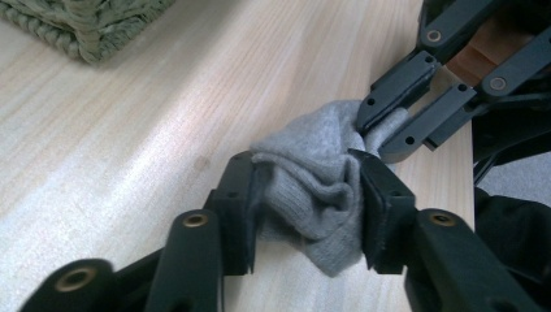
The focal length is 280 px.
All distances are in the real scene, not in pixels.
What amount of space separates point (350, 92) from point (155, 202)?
11.8 centimetres

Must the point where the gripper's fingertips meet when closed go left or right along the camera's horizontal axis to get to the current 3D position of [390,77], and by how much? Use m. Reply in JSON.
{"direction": "right", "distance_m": 0.036}

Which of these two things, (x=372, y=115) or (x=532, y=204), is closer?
(x=372, y=115)

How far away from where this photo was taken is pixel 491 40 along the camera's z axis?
0.128 metres

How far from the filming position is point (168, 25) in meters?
0.126

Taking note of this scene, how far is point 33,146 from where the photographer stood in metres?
0.088

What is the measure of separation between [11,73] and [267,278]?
11.1 centimetres

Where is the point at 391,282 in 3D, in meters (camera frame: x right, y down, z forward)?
(0.051, 0.056, 0.124)

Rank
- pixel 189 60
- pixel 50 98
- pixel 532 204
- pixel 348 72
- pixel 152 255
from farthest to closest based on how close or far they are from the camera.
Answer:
pixel 532 204 → pixel 348 72 → pixel 189 60 → pixel 50 98 → pixel 152 255

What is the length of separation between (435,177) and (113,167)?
16.4 centimetres

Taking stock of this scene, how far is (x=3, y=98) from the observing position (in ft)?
0.292

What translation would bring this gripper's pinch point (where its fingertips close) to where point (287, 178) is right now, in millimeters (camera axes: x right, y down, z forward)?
(-6, -1, -32)

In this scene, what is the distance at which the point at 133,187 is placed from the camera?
0.095 metres

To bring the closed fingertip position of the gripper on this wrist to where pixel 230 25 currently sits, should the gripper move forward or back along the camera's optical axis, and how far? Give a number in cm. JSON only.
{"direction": "forward", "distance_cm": 2.8}

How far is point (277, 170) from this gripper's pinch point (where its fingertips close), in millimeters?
32

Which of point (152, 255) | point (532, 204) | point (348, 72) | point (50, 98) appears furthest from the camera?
point (532, 204)

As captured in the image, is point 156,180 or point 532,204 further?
point 532,204

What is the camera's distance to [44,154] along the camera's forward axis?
8.8 centimetres

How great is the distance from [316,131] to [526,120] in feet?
1.220

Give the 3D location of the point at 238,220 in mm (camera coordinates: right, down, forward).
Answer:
(-9, 15, 68)

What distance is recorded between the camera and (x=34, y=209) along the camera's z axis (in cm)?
8.2

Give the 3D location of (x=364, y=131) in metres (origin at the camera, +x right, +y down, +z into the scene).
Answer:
(0.034, -0.009, 0.109)

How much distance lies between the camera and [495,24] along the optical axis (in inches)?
4.87

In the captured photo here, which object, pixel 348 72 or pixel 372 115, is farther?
pixel 348 72

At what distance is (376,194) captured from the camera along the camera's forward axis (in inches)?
2.80

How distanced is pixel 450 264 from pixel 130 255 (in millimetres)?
86

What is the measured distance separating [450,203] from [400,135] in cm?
8.5
